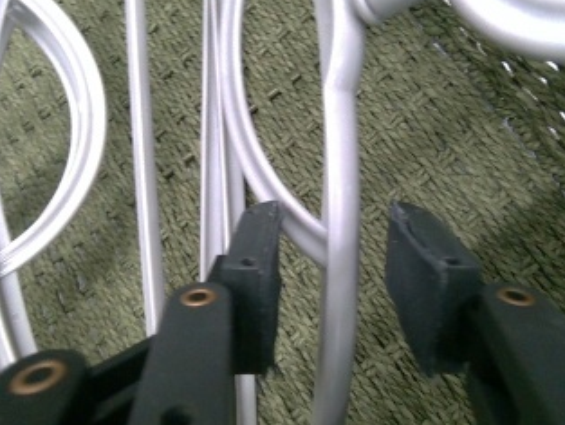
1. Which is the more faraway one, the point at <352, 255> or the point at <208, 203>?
The point at <208, 203>, by depth.
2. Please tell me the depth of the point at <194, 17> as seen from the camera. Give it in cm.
Its depth is about 19.8 cm.
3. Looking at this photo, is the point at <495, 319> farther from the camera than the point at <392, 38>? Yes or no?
no
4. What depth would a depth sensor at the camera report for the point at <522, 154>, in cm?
The depth is 15.6 cm.
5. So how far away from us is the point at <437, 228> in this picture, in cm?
Around 8.7 cm.
